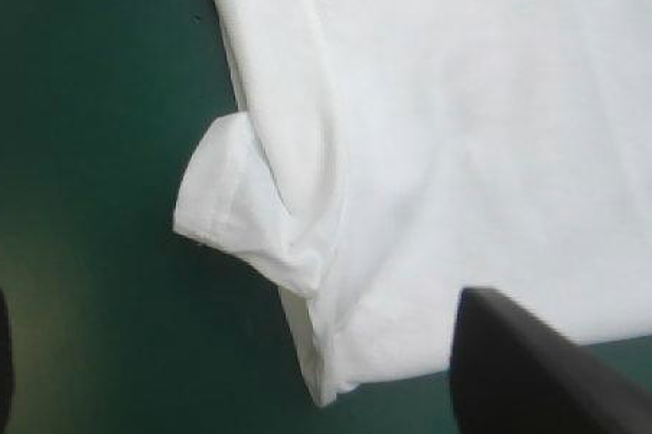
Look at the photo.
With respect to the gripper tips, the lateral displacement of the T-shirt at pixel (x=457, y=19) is 9.7 centimetres to the right.
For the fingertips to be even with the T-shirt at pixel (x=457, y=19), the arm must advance 20.1 centimetres.
